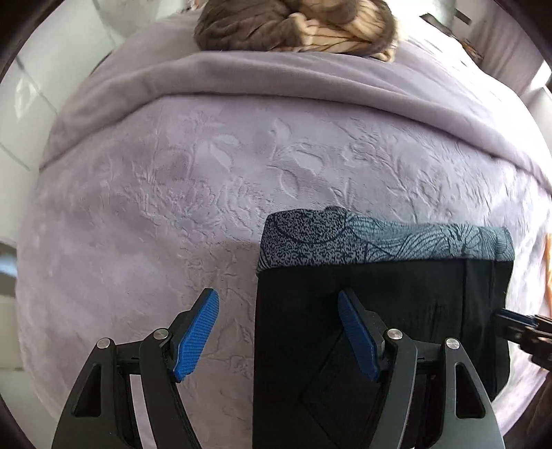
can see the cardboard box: no
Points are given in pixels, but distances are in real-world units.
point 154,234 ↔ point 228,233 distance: 71 mm
